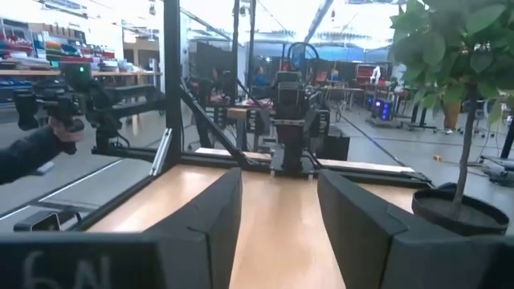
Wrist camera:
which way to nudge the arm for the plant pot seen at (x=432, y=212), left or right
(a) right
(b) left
(a) right
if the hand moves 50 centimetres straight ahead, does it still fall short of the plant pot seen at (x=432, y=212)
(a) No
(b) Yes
(a) No
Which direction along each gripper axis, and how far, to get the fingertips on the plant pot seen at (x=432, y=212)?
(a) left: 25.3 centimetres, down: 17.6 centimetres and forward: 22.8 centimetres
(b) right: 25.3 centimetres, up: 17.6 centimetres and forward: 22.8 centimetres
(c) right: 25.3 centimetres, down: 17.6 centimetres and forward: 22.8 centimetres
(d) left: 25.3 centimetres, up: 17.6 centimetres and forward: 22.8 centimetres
(c) right: 25.3 centimetres, down: 17.6 centimetres and forward: 22.8 centimetres
